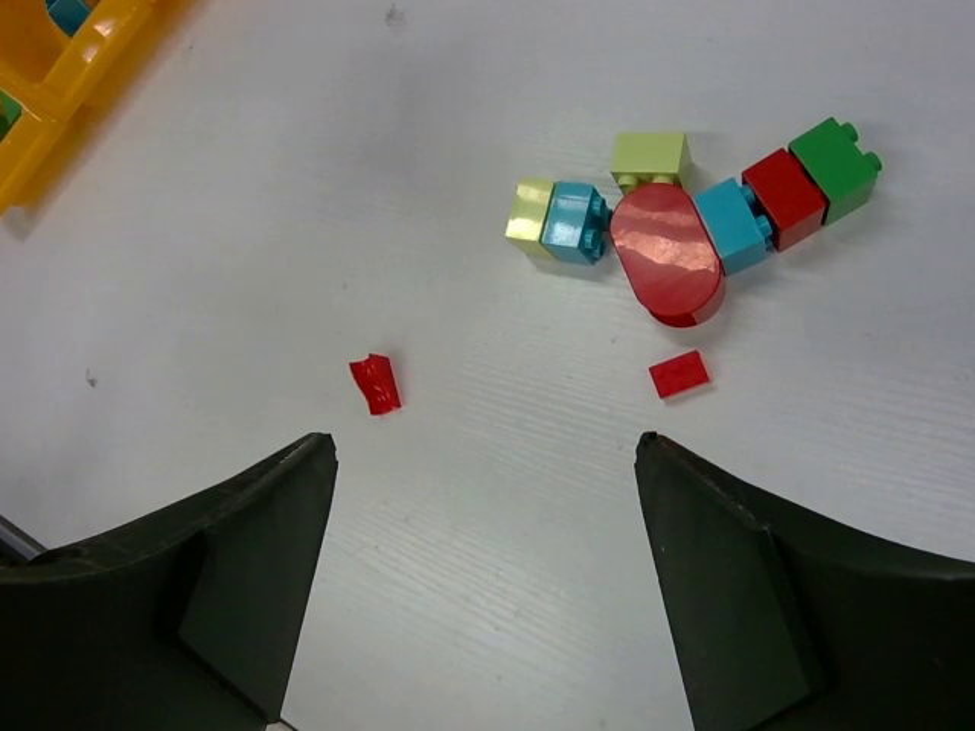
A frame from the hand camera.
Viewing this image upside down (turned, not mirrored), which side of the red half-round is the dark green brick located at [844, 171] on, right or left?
left
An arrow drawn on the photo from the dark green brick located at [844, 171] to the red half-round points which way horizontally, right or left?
left
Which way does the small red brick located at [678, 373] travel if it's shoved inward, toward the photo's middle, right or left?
left
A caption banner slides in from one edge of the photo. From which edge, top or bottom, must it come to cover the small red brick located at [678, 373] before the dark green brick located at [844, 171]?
bottom
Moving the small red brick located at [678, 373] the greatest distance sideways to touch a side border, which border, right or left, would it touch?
left
